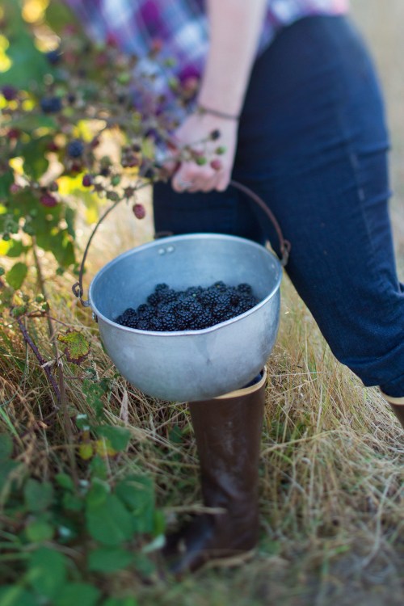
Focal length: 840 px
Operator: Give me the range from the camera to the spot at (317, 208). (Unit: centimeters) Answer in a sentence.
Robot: The camera is 110.0 cm from the spot at (317, 208).
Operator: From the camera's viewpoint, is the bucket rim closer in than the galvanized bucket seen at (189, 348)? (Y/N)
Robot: N
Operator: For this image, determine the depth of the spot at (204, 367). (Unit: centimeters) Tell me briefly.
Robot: Maybe 104.3 cm.
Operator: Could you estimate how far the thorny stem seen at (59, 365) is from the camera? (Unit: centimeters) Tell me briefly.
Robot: Close to 116.5 cm.
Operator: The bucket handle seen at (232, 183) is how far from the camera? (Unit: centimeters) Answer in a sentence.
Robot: The depth is 113.2 cm.
